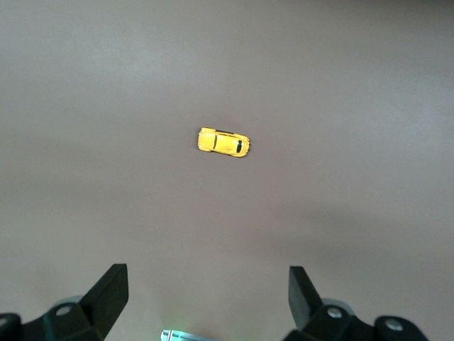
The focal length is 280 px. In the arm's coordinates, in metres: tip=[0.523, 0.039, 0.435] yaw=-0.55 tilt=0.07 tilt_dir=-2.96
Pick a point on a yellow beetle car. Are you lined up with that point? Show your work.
Yellow beetle car: pixel (224, 142)
Spot straight below the gripper: (232, 166)
Gap right in the picture ~ -0.013 m
Gap up in the picture ~ 0.054 m
Picture right, in the arm's axes = (cos(yaw), sin(yaw)) = (cos(-0.55), sin(-0.55)) = (0.853, -0.523)
Picture up, in the arm's axes = (-sin(yaw), cos(yaw)) = (0.523, 0.853)
Move = gap right * picture right + gap up * picture up = -0.013 * (0.853, -0.523) + 0.054 * (0.523, 0.853) = (0.017, 0.053) m
Target = tip + move = (0.523, 0.039) + (0.017, 0.053) = (0.540, 0.092) m
Distance to move = sqrt(0.017**2 + 0.053**2) = 0.056 m
Lined up (within 0.02 m)? 0.056 >= 0.02, so no
